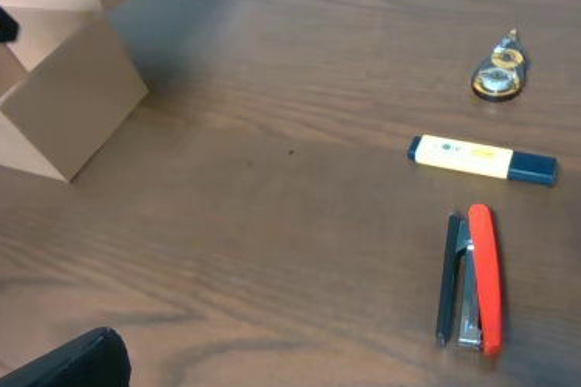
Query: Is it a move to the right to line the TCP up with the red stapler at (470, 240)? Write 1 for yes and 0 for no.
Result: 1
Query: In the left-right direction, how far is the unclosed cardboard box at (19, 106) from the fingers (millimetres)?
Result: Around 285mm left.
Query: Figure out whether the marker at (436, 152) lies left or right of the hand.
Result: Right!
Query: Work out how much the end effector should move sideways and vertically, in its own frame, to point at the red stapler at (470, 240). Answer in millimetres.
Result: You'd move 74mm right and 109mm down.
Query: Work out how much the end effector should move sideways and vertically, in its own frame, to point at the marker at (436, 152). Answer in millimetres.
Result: You'd move 59mm right and 76mm down.
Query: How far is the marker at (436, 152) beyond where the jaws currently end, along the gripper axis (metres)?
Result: The marker at (436, 152): 0.311m.
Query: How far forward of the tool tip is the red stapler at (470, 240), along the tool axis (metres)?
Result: 0.228m in the pointing direction.
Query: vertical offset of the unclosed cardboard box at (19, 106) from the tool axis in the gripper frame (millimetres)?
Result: You'd move 42mm down.
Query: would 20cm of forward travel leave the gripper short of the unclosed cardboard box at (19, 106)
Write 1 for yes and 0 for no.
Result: 1
